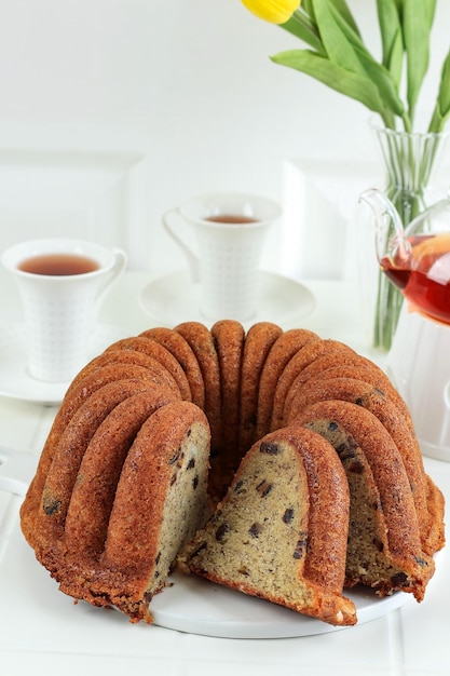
the white teacup at pixel (223, 248) estimated length - 10 centimeters.
approx. length of the white plate at pixel (187, 300) - 14 centimeters.
the white teacup at pixel (223, 248)–the slice of bundt cake at pixel (282, 528) distance - 35 centimeters.
object width the slice of bundt cake - 8 centimeters.
